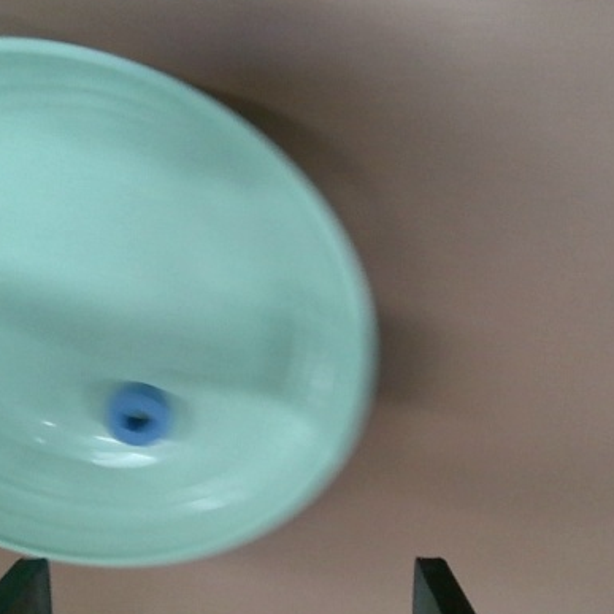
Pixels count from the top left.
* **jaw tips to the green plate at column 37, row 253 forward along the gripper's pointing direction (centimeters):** 5
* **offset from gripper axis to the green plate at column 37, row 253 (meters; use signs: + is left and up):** (0.07, 0.09)
